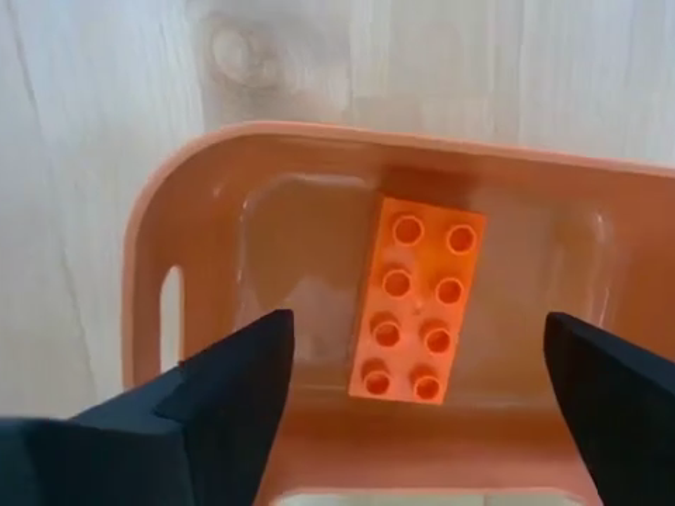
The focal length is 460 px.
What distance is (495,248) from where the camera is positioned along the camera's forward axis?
0.162 metres

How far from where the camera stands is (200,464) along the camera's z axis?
6.6cm

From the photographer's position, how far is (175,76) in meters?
0.147

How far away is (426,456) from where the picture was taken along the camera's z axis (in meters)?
0.139

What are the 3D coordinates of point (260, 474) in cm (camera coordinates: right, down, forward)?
(-1.5, 4.3, 9.0)

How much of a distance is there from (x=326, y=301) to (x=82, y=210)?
0.269 feet

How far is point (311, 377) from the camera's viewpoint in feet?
0.532

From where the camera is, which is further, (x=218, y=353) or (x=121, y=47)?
(x=121, y=47)

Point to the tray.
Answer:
[204,183]

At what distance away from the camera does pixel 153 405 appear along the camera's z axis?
66 mm

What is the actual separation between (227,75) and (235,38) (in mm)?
12

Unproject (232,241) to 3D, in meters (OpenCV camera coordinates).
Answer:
(-0.033, -0.004, 0.148)

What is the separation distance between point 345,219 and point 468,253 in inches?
1.75

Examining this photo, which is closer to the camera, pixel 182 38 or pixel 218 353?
pixel 218 353

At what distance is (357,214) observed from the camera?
0.505 ft

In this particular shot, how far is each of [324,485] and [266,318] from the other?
2.13 inches

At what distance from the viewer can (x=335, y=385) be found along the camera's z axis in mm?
162

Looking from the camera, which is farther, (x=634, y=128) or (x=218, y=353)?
(x=634, y=128)
